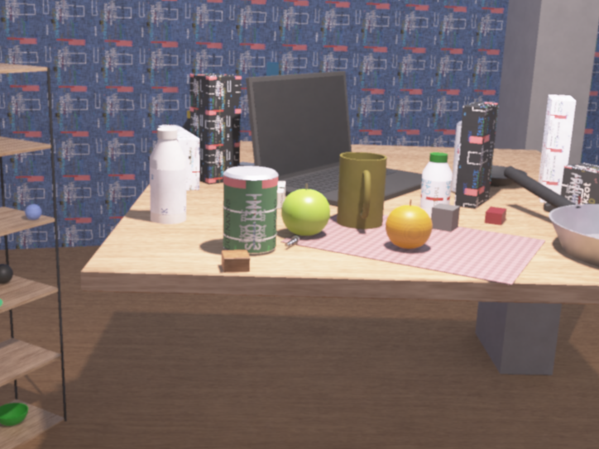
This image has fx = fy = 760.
Q1. Compare the laptop @ (309, 132) with the mug @ (361, 190): which one is closer to the camera?
A1. mug

Q2. Compare the spot at pixel (138, 346) with the can @ (250, 209): which one is closer to the camera?
A2. can @ (250, 209)

Q3. Compare the spot at pixel (236, 120) with the block @ (235, 261): which one is closer to the camera?
A3. block @ (235, 261)

Q4. Compare the spot at pixel (418, 174) with the spot at pixel (393, 350): which one is closer to the camera?
A4. spot at pixel (418, 174)

Q5. Compare the spot at pixel (522, 250) with the spot at pixel (414, 179): which one is closer to the camera?
A5. spot at pixel (522, 250)

Q6. How far does the block @ (235, 261) sit from the spot at pixel (414, 179), in m?
A6. 0.63

